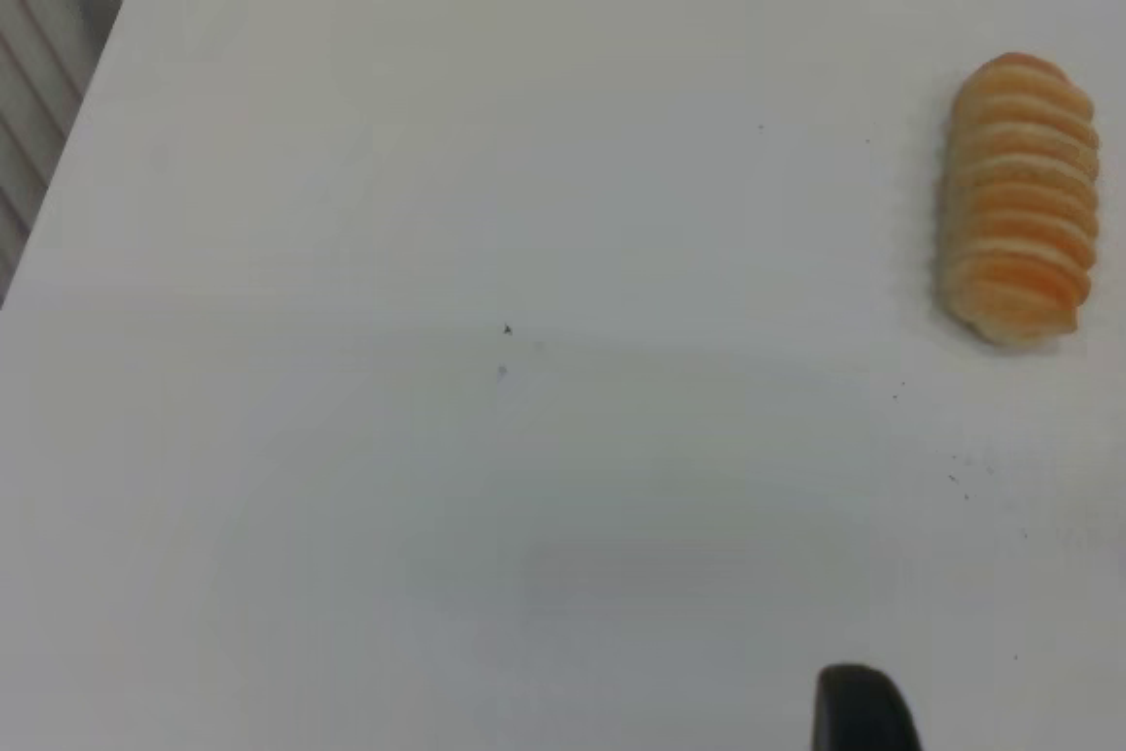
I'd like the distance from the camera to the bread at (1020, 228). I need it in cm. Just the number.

48.7

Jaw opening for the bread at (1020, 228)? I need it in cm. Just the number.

6.2

